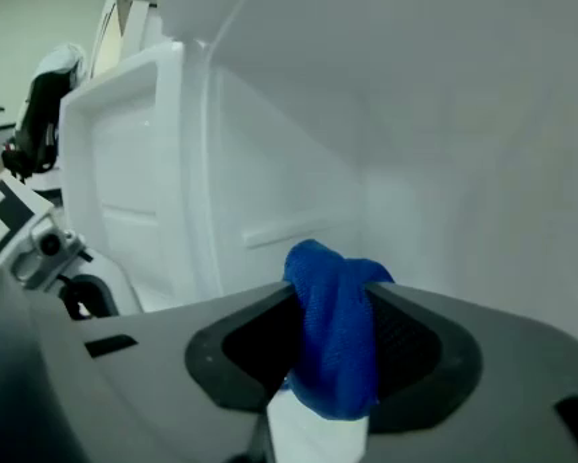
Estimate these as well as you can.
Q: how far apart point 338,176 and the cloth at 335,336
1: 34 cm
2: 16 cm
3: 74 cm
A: 2
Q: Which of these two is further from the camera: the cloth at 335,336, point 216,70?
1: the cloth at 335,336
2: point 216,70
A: 2
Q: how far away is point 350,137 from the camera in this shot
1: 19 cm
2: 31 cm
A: 1
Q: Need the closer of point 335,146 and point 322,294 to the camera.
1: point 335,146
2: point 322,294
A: 2
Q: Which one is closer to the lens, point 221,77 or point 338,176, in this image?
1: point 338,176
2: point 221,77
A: 2
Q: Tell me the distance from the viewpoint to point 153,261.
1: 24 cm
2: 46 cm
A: 1
